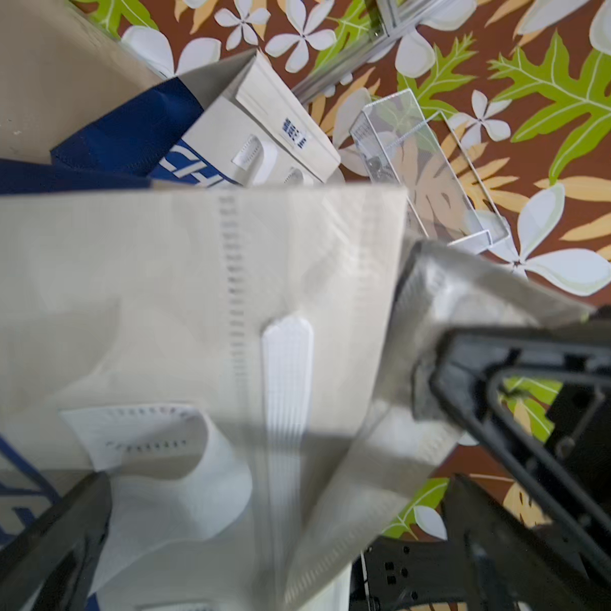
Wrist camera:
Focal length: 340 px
- How far is the bag at <221, 126> beyond where the jaws currently end, along the gripper axis? Use metres. Format: JSON
- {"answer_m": 0.245}
- Quick one: lateral offset from the jaws to the bag at <221, 126>? Use metres. Format: JSON Use signs: + is right.
- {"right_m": -0.048}
